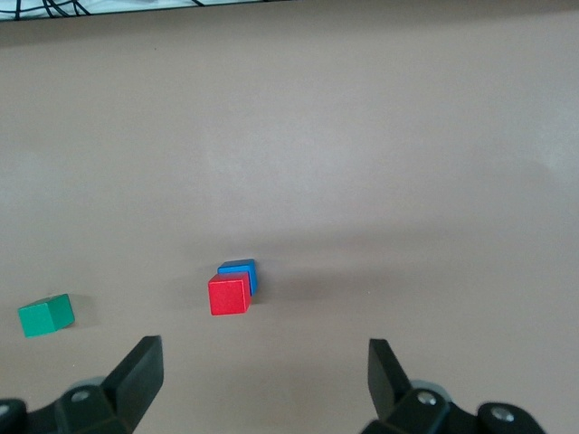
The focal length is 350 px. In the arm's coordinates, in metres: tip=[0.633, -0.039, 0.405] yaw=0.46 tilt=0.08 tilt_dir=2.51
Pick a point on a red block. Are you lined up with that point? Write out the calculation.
Red block: at (230, 297)
Going straight down, the gripper lands at: (292, 243)
Error right in the picture ≈ -0.083 m
Error up in the picture ≈ -0.063 m
Picture right, in the arm's axes = (cos(yaw), sin(yaw)) = (cos(0.46), sin(0.46)) = (0.896, 0.444)
Picture up, in the arm's axes = (-sin(yaw), cos(yaw)) = (-0.444, 0.896)
Move = error right · picture right + error up · picture up = -0.083 · (0.896, 0.444) + (-0.063) · (-0.444, 0.896) = (-0.046, -0.093) m
Goal = tip + move = (0.633, -0.039) + (-0.046, -0.093) = (0.587, -0.132) m
Distance to move = √((-0.046)² + (-0.093)²) = 0.104 m
Lined up (within 0.02 m)? 0.104 ≥ 0.02, so no
